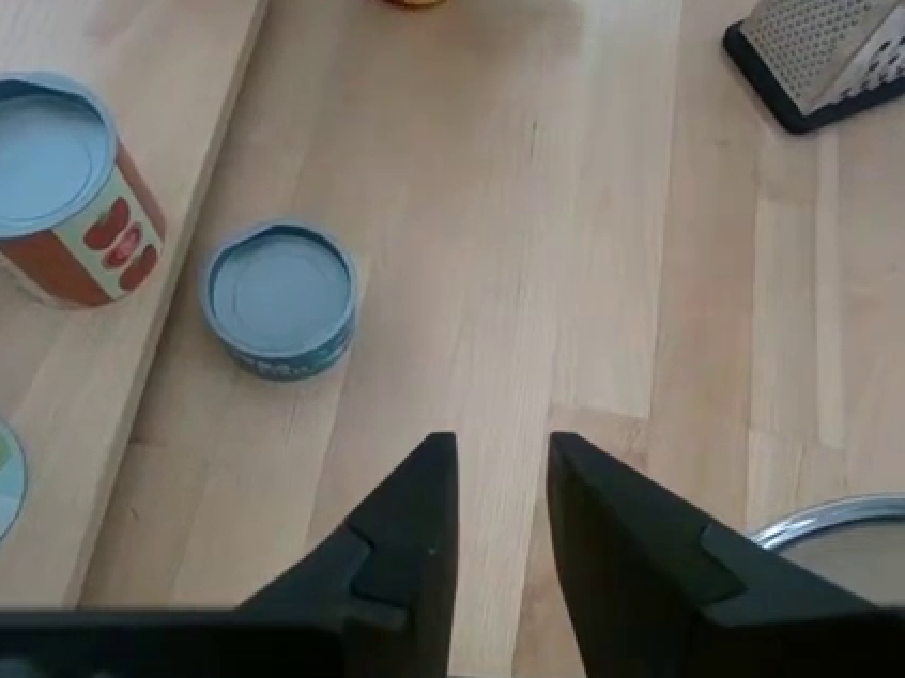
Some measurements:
Looking at the picture, what's the actual width of the small teal can at x=279, y=283 in millimetres? Just the number. -> 64
What's the camera's distance to the box grater at x=850, y=39 in millimetres? Just the number. -> 331
How far is the small teal can at x=279, y=283 from where the picture was taken in millimetres? Just the number. -> 297
